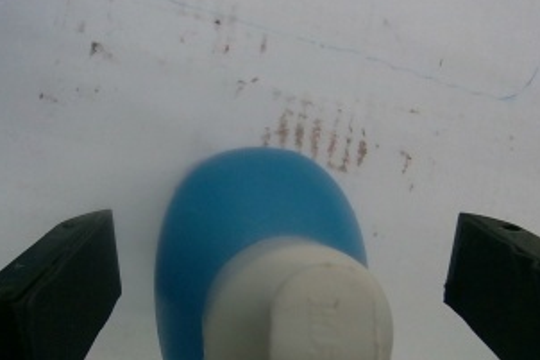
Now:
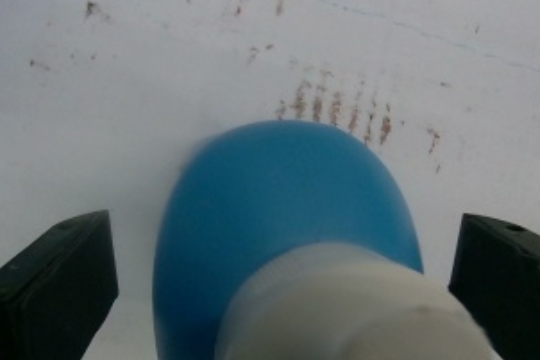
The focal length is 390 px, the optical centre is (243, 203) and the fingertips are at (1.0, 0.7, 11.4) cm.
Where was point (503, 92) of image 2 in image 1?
[467, 117]
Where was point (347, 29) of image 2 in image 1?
[325, 63]
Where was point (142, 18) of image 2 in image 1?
[140, 56]
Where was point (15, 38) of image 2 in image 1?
[26, 74]
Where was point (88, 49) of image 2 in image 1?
[92, 83]
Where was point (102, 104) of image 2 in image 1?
[105, 132]
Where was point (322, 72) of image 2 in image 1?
[303, 102]
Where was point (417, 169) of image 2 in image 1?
[392, 187]
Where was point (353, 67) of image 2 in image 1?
[330, 97]
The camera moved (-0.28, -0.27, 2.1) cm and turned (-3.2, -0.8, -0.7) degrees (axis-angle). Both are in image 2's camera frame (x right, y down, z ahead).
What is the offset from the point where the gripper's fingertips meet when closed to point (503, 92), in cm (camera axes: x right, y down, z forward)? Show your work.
Same point in image 1: (467, 117)
Lens distortion: small
With the camera's turn undone = (467, 117) rotated by (3.2, 0.8, 0.7) degrees = (479, 96)
Disparity in x = 479 - 503 = -24 px
Pixels from centre = 479 - 243 = 236 px
Depth = (focal length * move right - pixels from centre * move ahead) / disparity = (390 * (-0.28) - 236 * 2.1) / (-24) = (-109.2 - 495.6) / (-24) = -604.8 / (-24) = 25.2 cm
Right of the camera: about 17.0 cm
Down from the camera: about -7.2 cm
From the fingertips = (right, down, depth) - fingertips = (17.0, -7.2, 25.2) - (1.0, 0.7, 11.4) = (16.0, -7.9, 13.8) cm
Would the fingertips close on that exact spot? no
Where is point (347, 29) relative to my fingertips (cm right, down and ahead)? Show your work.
Same point in image 1: (325, 63)
Lens distortion: small
With the camera's turn undone = (325, 63) rotated by (3.2, 0.8, 0.7) degrees = (334, 38)
Disparity in x = 334 - 347 = -13 px
Pixels from centre = 334 - 243 = 91 px
Depth = (focal length * move right - pixels from centre * move ahead) / disparity = (390 * (-0.28) - 91 * 2.1) / (-13) = (-109.2 - 191.1) / (-13) = -300.3 / (-13) = 23.1 cm
Right of the camera = (x - centre x) * depth / focal length = (347 - 243) * 23.1 / 390 = 6.2 cm
Down from the camera = (y - centre y) * depth / focal length = (29 - 203) * 23.1 / 390 = -10.3 cm
From the fingertips = (right, down, depth) - fingertips = (6.2, -10.3, 23.1) - (1.0, 0.7, 11.4) = (5.2, -11.0, 11.7) cm
Would the fingertips close on that exact spot? no
